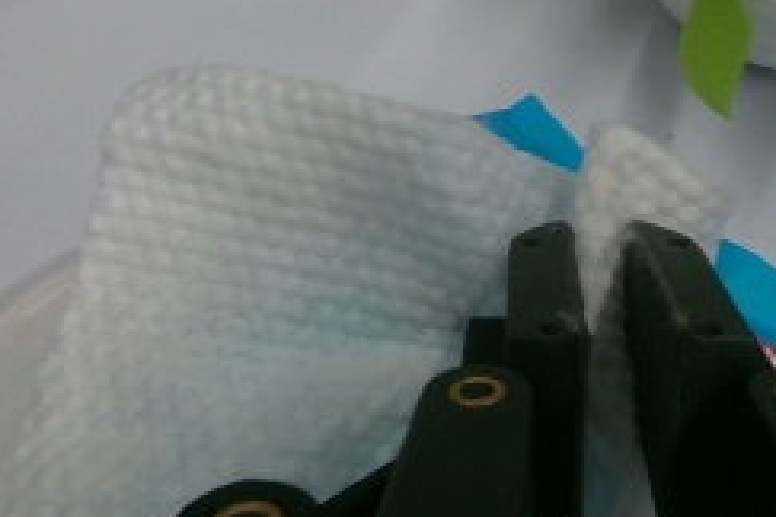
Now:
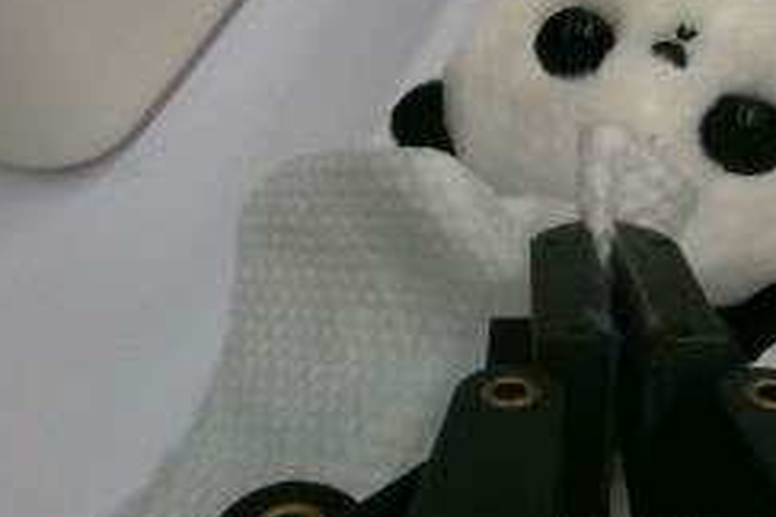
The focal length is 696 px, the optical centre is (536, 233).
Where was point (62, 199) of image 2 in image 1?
out of view
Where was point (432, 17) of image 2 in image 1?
out of view
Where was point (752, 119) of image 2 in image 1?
out of view
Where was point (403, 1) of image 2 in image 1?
out of view
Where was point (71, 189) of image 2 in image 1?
out of view
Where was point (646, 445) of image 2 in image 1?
on the gripper
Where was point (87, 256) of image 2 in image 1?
out of view
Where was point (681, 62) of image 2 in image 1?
out of view
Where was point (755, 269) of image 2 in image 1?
out of view
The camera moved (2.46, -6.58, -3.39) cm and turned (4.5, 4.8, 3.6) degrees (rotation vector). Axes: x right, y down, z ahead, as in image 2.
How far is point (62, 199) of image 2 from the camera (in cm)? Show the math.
Match in image 1: out of view, so can't triangulate
Estimated depth ≈ 26.1 cm
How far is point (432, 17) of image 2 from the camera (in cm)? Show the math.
Match in image 1: out of view, so can't triangulate
Estimated depth ≈ 31.8 cm
